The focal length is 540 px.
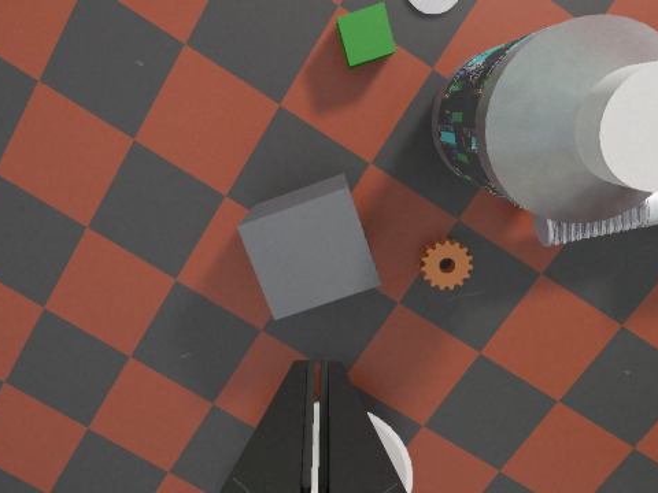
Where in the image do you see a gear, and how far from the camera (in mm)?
(448, 273), 258 mm

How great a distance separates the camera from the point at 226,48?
240 millimetres

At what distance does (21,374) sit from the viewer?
0.279 metres

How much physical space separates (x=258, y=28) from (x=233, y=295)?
0.126m

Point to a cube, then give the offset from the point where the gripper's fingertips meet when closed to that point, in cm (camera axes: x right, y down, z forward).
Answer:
(365, 36), offset (1.7, -11.0, 11.3)

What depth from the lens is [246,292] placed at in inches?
10.56

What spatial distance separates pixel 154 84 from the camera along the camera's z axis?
244 mm

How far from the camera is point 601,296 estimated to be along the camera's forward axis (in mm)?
269

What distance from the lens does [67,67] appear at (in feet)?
0.793

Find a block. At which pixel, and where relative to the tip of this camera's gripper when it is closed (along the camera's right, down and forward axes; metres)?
(309, 247), offset (-0.006, -0.024, 0.104)

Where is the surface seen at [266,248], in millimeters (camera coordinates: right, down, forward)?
(-25, 1, 212)

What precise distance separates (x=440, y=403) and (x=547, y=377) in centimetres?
5.5

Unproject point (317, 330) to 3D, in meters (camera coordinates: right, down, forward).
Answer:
(-0.006, 0.043, 0.273)

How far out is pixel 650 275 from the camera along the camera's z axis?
267 millimetres

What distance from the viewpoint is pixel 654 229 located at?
261 mm

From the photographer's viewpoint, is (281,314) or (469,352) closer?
(281,314)

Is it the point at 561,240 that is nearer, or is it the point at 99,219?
the point at 561,240

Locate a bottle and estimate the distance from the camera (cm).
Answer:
(583, 119), 13.6 cm

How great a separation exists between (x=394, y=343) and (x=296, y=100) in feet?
0.420
